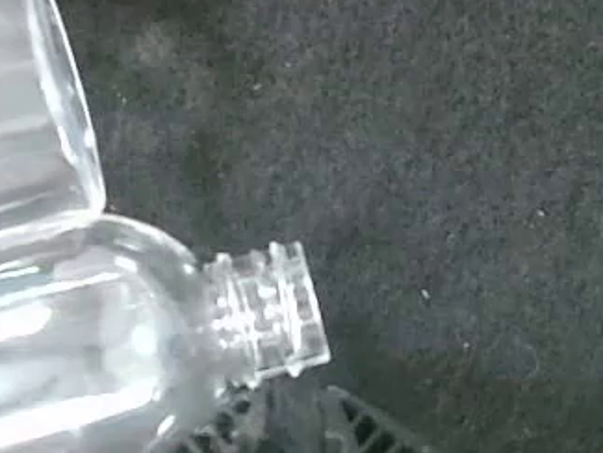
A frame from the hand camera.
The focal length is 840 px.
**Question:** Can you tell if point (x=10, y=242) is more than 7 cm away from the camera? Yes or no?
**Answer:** Yes

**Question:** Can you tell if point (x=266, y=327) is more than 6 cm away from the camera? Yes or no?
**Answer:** Yes

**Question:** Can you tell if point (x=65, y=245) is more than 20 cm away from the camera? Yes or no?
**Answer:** No

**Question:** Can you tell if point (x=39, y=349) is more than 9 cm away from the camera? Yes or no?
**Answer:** Yes

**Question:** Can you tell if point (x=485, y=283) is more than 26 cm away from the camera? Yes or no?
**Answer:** No

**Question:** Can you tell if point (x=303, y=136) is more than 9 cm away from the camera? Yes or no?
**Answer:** Yes

